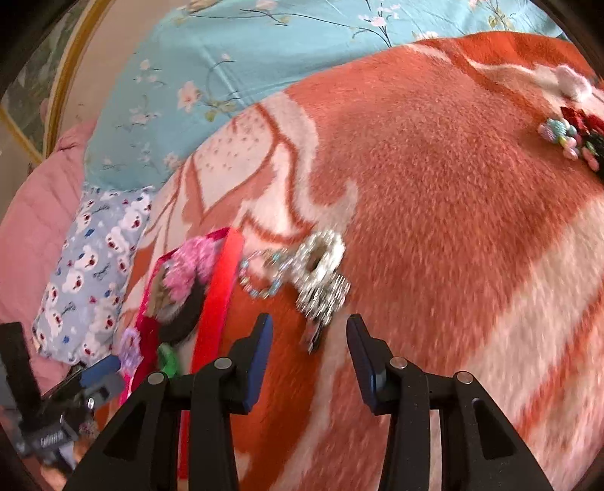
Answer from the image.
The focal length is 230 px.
**please estimate depth for the spot at [111, 227]
Measure in centimeters.**
About 45.4 centimetres.

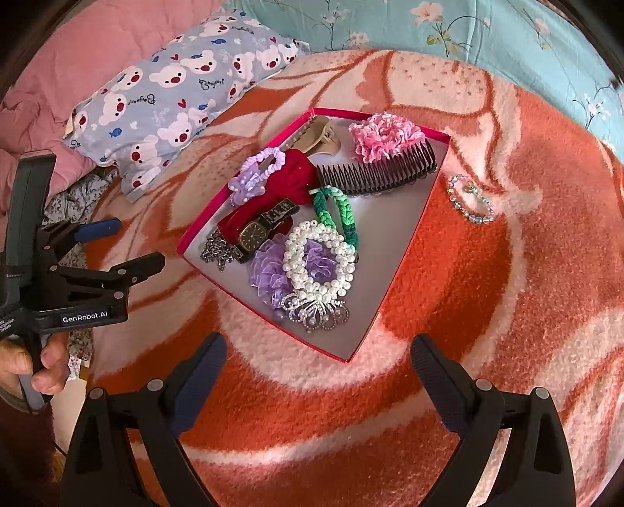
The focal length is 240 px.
**please estimate depth for the spot at [336, 80]
Measure in centimeters.**
About 36.5 centimetres.

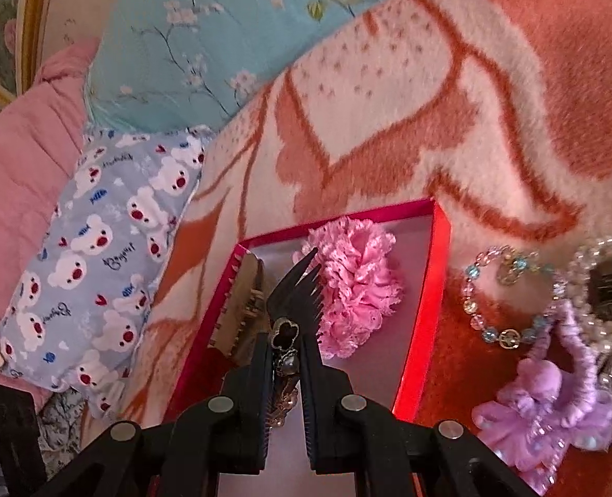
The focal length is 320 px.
**please estimate depth for the spot at [172, 43]
Measure in centimeters.**
About 38.1 centimetres.

